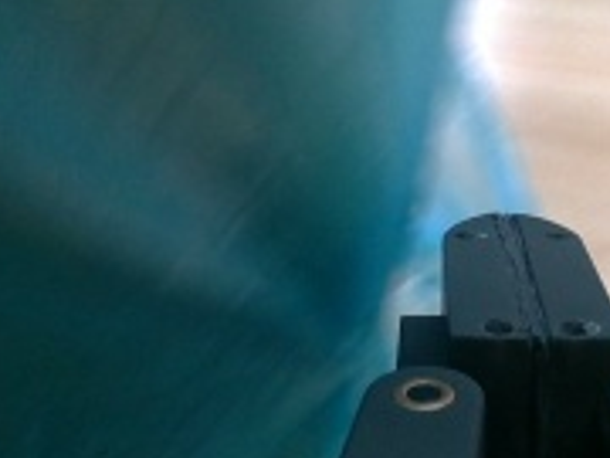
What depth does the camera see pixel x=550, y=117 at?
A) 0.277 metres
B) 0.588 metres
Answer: A) 0.277 metres
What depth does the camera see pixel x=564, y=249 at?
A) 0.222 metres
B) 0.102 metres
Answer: B) 0.102 metres
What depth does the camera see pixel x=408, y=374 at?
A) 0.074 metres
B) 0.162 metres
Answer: A) 0.074 metres
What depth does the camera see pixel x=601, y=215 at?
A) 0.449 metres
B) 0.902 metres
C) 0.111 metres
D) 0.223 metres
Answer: D) 0.223 metres
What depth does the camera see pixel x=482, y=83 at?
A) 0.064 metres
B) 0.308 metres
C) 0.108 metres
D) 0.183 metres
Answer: B) 0.308 metres
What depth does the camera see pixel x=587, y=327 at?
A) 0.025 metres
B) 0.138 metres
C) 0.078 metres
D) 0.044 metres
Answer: C) 0.078 metres
